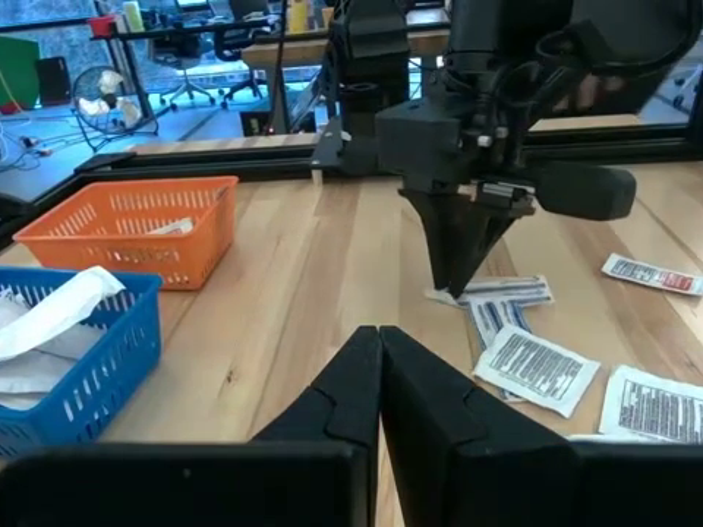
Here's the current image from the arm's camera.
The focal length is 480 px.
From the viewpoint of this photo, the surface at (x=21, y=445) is 0.230 m away.
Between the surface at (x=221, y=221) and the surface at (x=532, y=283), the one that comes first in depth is the surface at (x=532, y=283).
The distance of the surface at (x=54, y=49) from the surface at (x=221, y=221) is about 3.807 m.
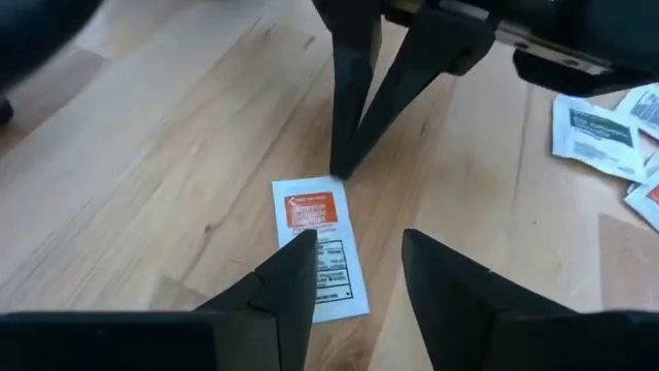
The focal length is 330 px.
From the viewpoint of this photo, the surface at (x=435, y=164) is 0.175 m away.
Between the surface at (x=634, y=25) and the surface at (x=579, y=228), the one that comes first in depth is the surface at (x=634, y=25).
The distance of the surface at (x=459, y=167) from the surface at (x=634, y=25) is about 0.086 m.
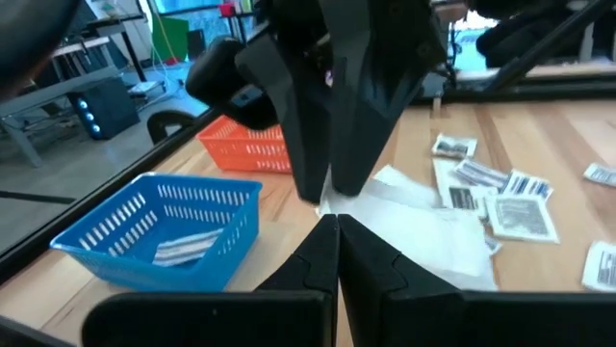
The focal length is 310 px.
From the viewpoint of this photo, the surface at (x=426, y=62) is 0.137 m away.
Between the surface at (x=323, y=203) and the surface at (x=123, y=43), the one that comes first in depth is the surface at (x=323, y=203).
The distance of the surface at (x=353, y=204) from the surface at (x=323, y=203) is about 0.012 m.
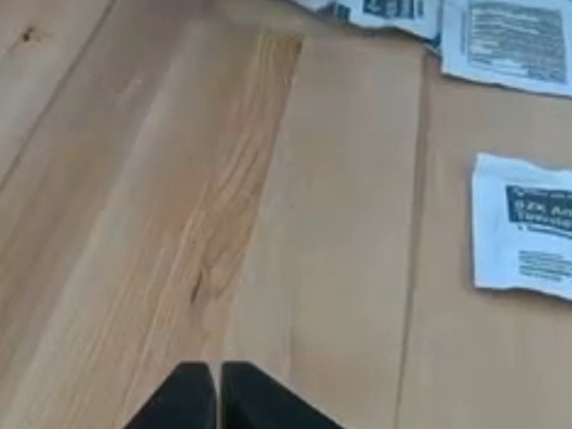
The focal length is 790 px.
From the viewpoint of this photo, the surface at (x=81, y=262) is 0.210 m away.
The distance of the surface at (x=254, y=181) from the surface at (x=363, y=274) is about 0.046 m.
